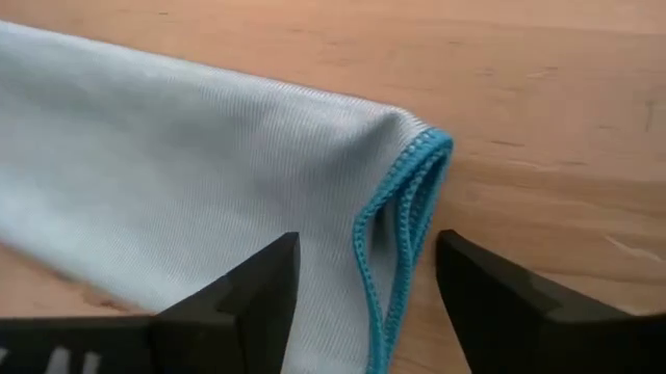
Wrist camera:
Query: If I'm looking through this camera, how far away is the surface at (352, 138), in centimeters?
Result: 10.4
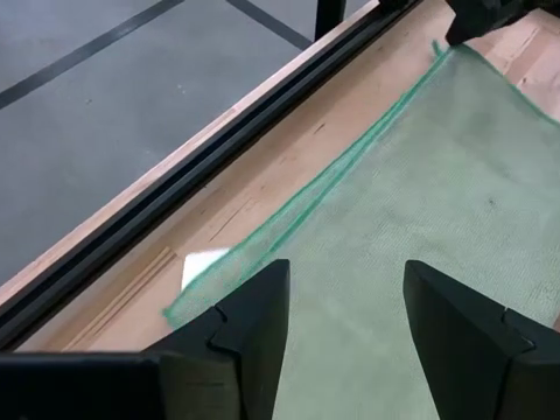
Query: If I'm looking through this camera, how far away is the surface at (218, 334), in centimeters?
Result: 6.4
